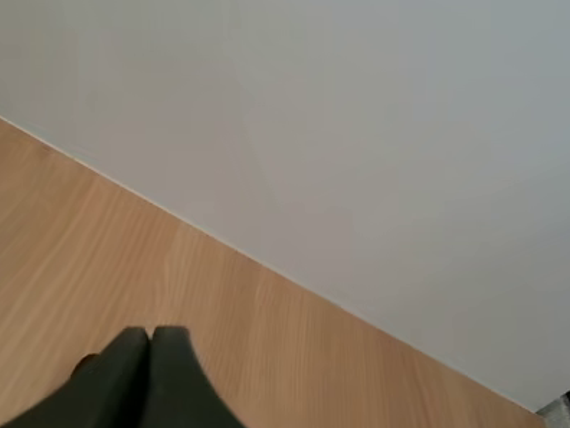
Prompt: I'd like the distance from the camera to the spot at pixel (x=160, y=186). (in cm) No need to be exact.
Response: 47

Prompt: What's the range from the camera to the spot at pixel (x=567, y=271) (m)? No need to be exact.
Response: 0.49

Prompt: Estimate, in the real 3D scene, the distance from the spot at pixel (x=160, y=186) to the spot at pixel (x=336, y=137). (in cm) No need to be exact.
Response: 15

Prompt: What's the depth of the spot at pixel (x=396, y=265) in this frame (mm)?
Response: 502

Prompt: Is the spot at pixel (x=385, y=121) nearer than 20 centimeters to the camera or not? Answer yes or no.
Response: no

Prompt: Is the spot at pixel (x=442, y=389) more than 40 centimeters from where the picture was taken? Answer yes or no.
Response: yes

